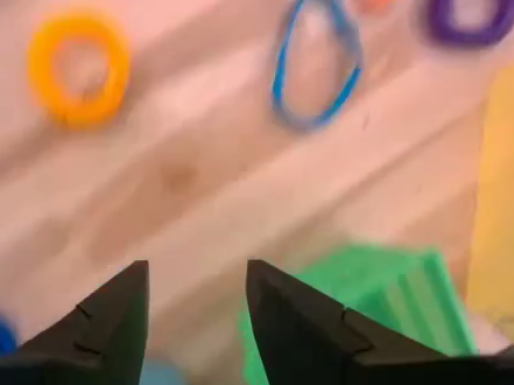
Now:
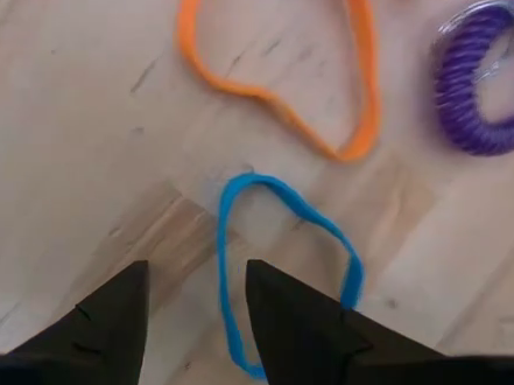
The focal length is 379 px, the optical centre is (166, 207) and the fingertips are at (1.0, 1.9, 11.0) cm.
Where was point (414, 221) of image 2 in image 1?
[394, 74]
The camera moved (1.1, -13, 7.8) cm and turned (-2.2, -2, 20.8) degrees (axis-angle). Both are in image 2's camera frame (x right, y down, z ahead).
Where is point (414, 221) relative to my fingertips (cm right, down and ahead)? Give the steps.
Match in image 1: (394, 74)
Lens distortion: small
Corrected for the turn = (394, 74) rotated by (2.2, 2, -20.8) degrees = (349, -23)
Shift in y = -23 − 221 = -244 px
Pixels from centre = -23 − 207 = -230 px
Depth = (focal length × move down − pixels from centre × move ahead) / shift = (379 × (-13) − (-230) × 7.8) / (-244) = (-4927 − (-1794)) / (-244) = -3133 / (-244) = 12.8 cm
Right of the camera = (x − centre x) × depth / focal length = (414 − 166) × 12.8 / 379 = 8.4 cm
Down from the camera = (y − centre y) × depth / focal length = (221 − 207) × 12.8 / 379 = 0.5 cm
From the fingertips = (right, down, depth) − fingertips = (8.4, 0.5, 12.8) − (1.0, 1.9, 11.0) = (7.4, -1.4, 1.8) cm
Between the fingers? no
